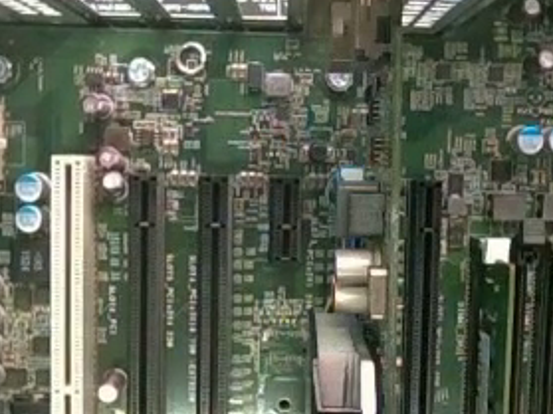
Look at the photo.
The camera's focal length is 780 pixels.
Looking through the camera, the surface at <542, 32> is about 9 inches away.
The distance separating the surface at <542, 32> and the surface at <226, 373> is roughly 5 inches.
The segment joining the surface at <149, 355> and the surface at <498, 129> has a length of 5 inches.
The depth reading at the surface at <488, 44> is 9 inches.
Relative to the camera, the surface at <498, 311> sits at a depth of 9 inches.
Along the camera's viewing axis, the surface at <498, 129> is 9 inches out.
